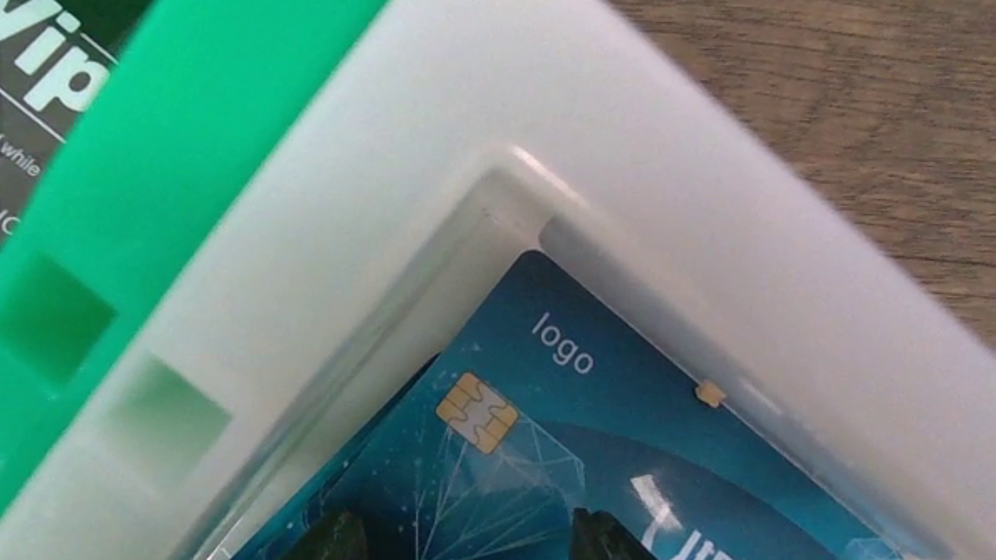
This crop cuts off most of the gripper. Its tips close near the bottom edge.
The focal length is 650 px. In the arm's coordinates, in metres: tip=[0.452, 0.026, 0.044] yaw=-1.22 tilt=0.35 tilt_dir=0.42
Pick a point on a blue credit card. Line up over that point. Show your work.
Blue credit card: at (552, 410)
Where the gripper would land: (469, 530)
Error right in the picture: about 0.013 m
Error up in the picture: about 0.018 m
Picture right, in the arm's axes = (cos(yaw), sin(yaw)) = (cos(-1.22), sin(-1.22)) = (0.344, -0.939)
Picture up, in the arm's axes = (-sin(yaw), cos(yaw)) = (0.939, 0.344)
Move = error right * picture right + error up * picture up = 0.013 * (0.344, -0.939) + 0.018 * (0.939, 0.344) = (0.021, -0.006) m
New position = tip + move = (0.452, 0.026) + (0.021, -0.006) = (0.473, 0.020) m
Distance to move = sqrt(0.021^2 + (-0.006)^2) = 0.022 m
Lined up before the move (within 0.02 m)? 0.022 >= 0.02, so no
